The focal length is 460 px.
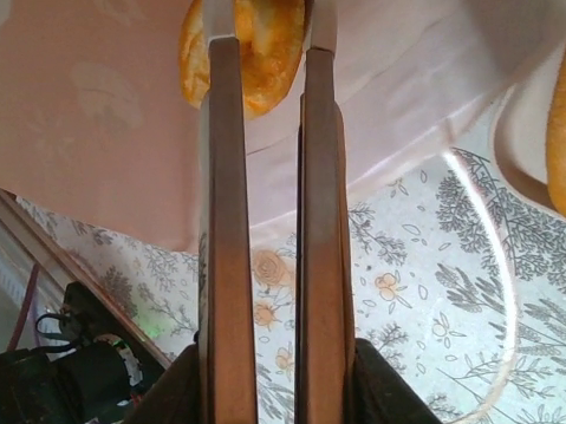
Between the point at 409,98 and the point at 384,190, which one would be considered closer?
the point at 409,98

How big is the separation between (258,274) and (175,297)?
99 mm

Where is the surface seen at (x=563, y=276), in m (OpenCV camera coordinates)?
(0.142, 0.033, 0.237)

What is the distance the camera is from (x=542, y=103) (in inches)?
8.89

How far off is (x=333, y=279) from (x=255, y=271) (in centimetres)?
26.9

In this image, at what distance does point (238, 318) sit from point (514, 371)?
9.29 inches

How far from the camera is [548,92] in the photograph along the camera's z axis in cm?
22.4

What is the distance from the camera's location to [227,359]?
0.244ft

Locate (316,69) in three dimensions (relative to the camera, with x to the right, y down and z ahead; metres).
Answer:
(0.007, -0.033, 0.105)

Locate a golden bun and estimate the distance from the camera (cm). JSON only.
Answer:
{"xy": [267, 34], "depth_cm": 13.7}

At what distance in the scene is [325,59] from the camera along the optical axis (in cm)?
10.7

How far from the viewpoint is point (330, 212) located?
0.088 meters

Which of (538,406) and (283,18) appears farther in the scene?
(538,406)

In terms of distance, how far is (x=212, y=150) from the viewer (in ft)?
0.299

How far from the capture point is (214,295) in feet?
0.259

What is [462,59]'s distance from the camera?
242 millimetres

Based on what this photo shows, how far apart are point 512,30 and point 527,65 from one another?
0.019 metres

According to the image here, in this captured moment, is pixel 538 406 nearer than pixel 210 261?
No
